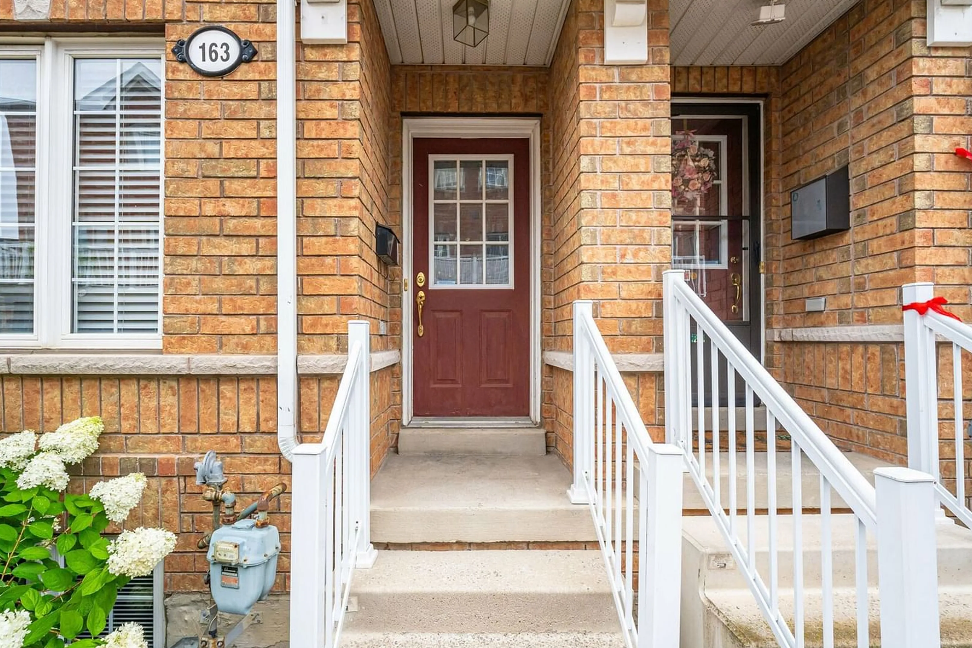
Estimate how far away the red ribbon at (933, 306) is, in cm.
203.7
